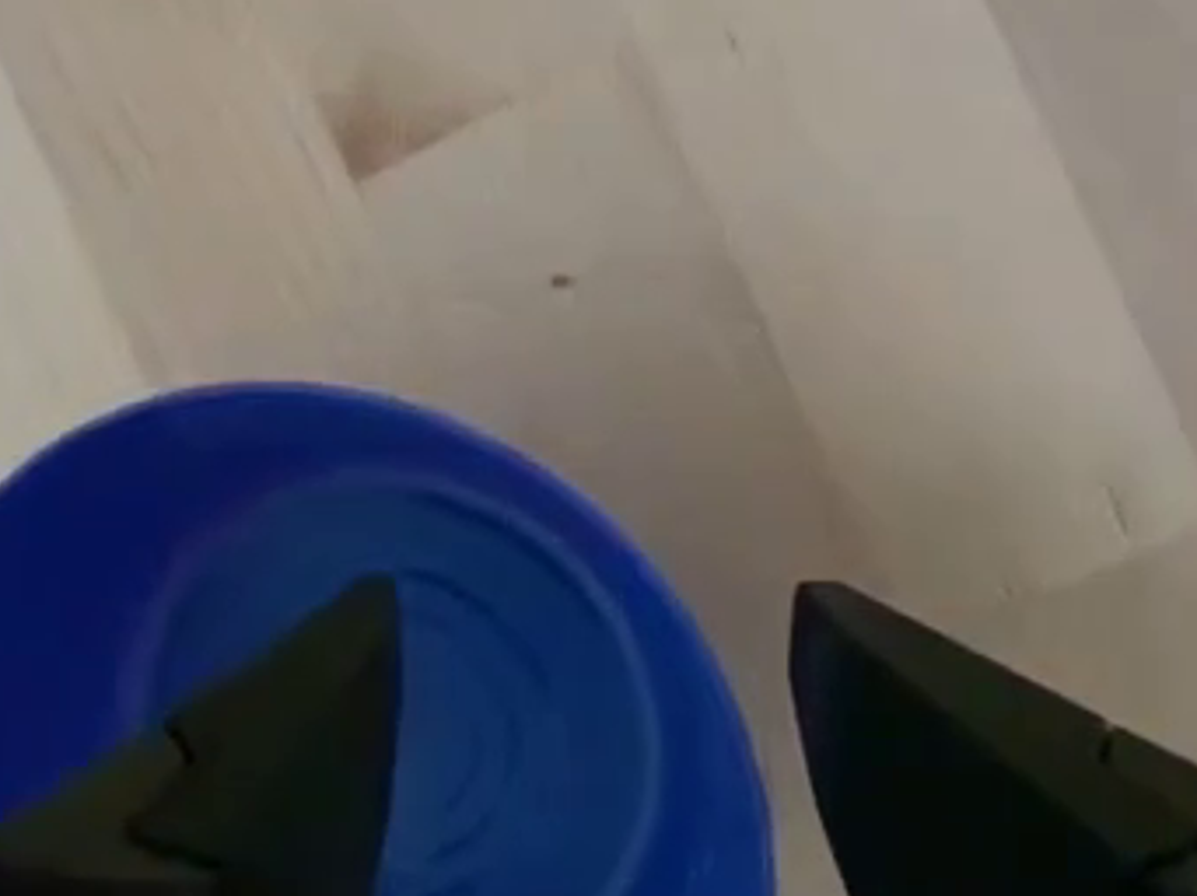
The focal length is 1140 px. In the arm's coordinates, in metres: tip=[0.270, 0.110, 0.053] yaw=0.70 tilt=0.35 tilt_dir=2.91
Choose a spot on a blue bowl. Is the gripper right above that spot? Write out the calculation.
Blue bowl: at (572, 883)
Spot straight below the gripper: (666, 531)
Offset right in the image ≈ -0.014 m
Offset up in the image ≈ -0.055 m
Image right, in the arm's axes = (cos(yaw), sin(yaw)) = (cos(0.70), sin(0.70)) = (0.765, 0.644)
Image up, in the arm's axes = (-sin(yaw), cos(yaw)) = (-0.644, 0.765)
Move = offset right × image right + offset up × image up = -0.014 × (0.765, 0.644) + (-0.055) × (-0.644, 0.765) = (0.025, -0.051) m
New position = tip + move = (0.270, 0.110) + (0.025, -0.051) = (0.295, 0.059) m
Length of the move = √(0.025² + (-0.051)²) = 0.057 m
Lined up (within 0.02 m)? 0.057 ≥ 0.02, so no
